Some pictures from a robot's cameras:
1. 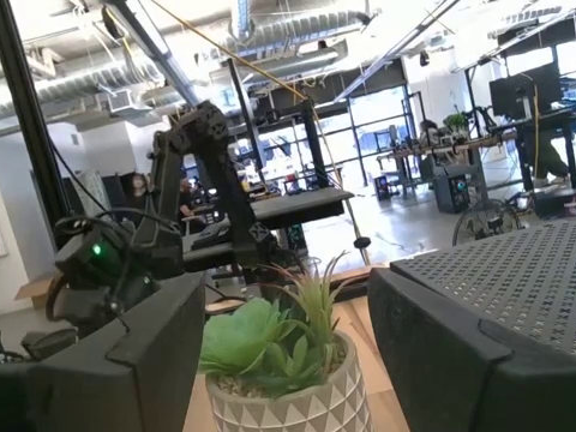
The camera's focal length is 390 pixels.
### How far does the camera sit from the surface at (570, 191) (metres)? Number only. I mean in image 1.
3.92

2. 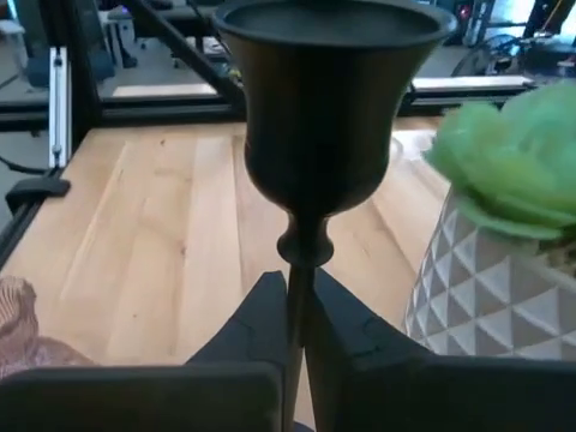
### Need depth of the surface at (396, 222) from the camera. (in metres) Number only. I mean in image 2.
0.37

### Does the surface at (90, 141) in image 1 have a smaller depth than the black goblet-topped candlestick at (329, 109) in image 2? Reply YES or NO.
NO

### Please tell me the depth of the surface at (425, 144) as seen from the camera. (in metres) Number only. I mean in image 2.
0.51

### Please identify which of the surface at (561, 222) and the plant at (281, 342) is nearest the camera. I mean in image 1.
plant at (281, 342)

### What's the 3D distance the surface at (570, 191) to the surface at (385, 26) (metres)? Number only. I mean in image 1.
2.73

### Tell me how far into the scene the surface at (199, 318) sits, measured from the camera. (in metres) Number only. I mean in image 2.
0.27

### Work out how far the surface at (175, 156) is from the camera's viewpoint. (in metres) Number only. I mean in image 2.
0.46

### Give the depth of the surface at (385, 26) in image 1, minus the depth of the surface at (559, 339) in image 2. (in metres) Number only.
4.74

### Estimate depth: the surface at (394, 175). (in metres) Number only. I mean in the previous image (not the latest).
5.48

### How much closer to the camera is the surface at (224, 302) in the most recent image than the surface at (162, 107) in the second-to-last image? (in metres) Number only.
4.96

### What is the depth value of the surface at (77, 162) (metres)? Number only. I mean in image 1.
5.06

